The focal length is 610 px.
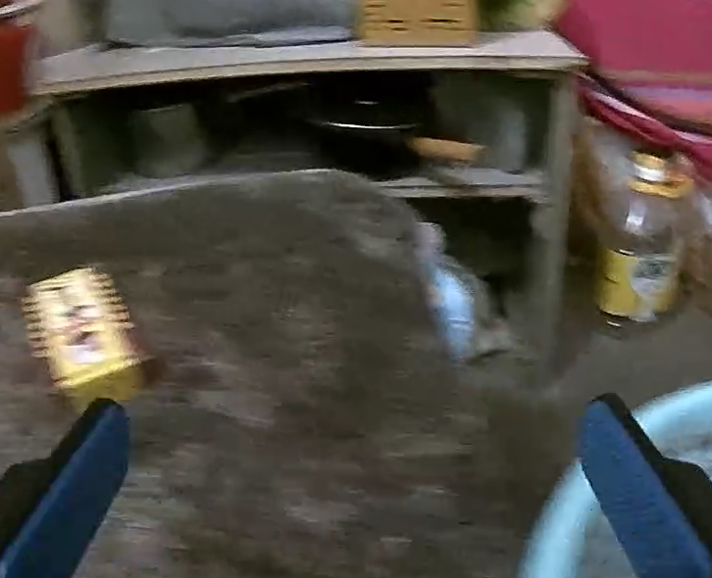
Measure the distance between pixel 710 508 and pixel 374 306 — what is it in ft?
0.905

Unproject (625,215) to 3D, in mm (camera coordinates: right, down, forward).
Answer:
(485, -125, 1006)

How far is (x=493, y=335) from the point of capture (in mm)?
1040

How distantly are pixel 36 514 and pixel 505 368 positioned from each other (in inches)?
39.66

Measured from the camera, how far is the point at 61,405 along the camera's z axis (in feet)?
0.954

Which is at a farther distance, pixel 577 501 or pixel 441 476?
pixel 441 476

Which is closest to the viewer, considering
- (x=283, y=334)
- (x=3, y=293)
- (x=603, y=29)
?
(x=283, y=334)

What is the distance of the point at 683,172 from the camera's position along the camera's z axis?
39.18 inches

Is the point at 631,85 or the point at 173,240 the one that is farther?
the point at 631,85

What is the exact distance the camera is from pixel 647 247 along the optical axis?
0.993 m

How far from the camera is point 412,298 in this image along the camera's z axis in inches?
14.33

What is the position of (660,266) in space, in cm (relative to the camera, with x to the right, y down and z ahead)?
(54.6, -3.0, 98.7)

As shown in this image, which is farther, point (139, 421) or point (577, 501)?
point (139, 421)

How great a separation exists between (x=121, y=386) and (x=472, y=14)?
2.075ft

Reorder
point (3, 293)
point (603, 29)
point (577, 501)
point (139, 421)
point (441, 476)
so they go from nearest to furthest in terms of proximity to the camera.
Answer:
point (577, 501) → point (441, 476) → point (139, 421) → point (3, 293) → point (603, 29)

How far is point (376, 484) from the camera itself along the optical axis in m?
0.240

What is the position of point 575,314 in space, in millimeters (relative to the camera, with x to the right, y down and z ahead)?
(427, 56, 1129)

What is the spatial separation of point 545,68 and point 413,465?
59.6 cm

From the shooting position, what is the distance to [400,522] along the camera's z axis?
0.222 m

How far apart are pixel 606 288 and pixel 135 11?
0.975 m

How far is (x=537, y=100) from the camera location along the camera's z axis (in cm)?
76.7

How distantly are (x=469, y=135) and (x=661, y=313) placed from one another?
1.844ft

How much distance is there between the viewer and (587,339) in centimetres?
106.6
